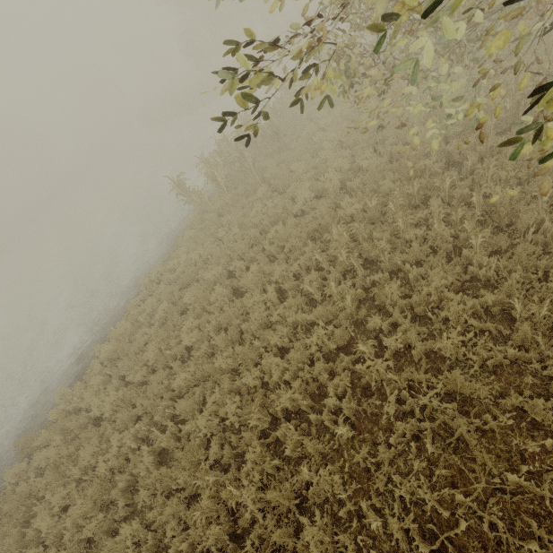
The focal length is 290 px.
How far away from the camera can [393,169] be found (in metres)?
7.94

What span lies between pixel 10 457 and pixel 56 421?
7.92ft

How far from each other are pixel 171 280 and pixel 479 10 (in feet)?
33.9

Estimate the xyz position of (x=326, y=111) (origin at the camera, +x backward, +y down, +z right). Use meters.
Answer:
(-12.31, -7.05, 2.15)

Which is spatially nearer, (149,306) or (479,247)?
(479,247)

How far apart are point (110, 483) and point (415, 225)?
9110mm

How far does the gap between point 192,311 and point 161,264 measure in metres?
3.51

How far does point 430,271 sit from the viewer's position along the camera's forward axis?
521 centimetres

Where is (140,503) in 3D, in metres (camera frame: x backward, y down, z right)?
(-6.06, 4.80, -2.88)

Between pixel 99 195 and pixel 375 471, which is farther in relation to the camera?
pixel 99 195

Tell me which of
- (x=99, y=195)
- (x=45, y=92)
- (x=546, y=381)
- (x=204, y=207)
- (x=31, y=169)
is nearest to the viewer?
(x=546, y=381)

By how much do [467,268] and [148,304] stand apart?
9106 mm

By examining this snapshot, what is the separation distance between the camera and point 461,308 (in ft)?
15.0

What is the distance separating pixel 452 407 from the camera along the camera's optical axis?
4.00 metres

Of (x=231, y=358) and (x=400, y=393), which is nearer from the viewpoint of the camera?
(x=400, y=393)

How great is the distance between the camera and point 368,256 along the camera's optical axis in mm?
6706

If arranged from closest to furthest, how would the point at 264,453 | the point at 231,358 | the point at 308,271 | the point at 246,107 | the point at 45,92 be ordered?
the point at 246,107
the point at 264,453
the point at 231,358
the point at 308,271
the point at 45,92

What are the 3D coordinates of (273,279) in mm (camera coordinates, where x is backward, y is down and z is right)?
(-7341, 72, -65)

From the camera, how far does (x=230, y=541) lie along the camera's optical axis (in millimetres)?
4731

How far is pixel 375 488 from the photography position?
4254 mm

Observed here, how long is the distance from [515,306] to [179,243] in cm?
1074
